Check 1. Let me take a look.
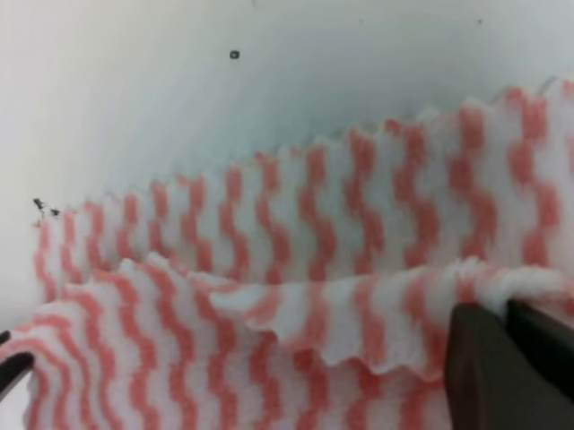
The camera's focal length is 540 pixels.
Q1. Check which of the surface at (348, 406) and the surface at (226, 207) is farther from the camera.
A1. surface at (226, 207)

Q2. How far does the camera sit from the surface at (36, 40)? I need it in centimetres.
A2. 22.3

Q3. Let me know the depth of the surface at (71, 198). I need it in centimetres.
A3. 21.0

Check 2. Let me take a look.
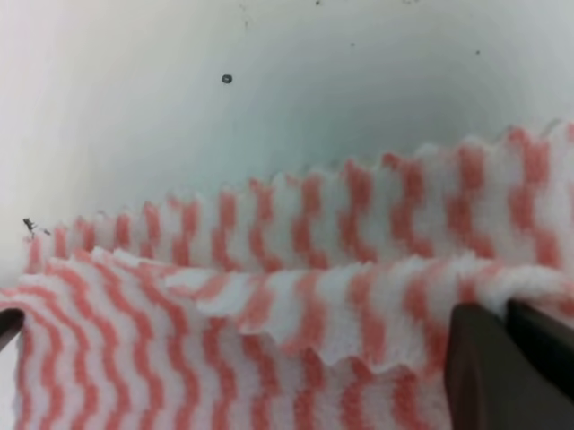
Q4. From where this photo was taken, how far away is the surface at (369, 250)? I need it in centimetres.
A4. 14.7

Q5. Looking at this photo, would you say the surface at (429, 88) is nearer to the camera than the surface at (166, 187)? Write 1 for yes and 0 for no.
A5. 1

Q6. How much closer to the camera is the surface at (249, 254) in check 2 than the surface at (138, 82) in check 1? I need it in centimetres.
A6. 3.6

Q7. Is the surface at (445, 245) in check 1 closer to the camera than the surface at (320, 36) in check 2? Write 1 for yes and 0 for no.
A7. 1

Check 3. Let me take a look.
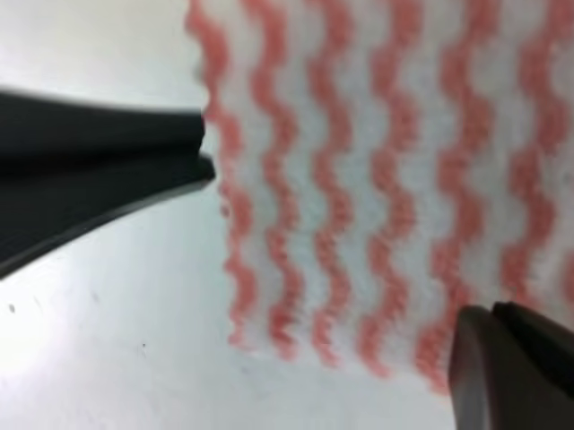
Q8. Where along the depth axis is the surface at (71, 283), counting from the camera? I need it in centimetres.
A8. 20.8

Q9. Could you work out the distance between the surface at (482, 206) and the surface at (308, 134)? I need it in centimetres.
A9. 4.9

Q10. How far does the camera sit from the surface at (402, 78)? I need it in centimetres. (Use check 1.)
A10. 16.0

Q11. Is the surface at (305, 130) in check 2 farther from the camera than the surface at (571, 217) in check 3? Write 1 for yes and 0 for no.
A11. 1

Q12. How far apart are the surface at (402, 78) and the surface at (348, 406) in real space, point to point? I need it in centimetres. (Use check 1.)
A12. 9.4

